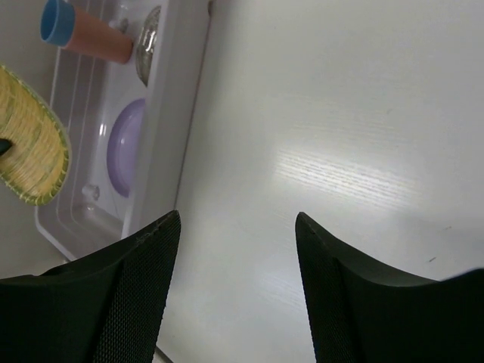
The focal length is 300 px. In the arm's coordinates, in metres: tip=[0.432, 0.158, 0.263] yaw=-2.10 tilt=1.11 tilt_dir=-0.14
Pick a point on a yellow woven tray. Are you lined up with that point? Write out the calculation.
Yellow woven tray: at (34, 166)
Going straight down, the gripper lands at: (374, 213)
Offset right in the picture: about -0.373 m
Offset up in the picture: about 0.061 m
Picture right, in the arm's axes = (cos(yaw), sin(yaw)) = (cos(-2.10), sin(-2.10)) = (-0.505, -0.863)
Picture up, in the arm's axes = (-sin(yaw), cos(yaw)) = (0.863, -0.505)
Move = offset right * picture right + offset up * picture up = -0.373 * (-0.505, -0.863) + 0.061 * (0.863, -0.505) = (0.241, 0.291) m
New position = tip + move = (0.432, 0.158) + (0.241, 0.291) = (0.673, 0.449) m
Distance to move = sqrt(0.241^2 + 0.291^2) = 0.378 m
Lined up (within 0.02 m)? 0.378 >= 0.02, so no
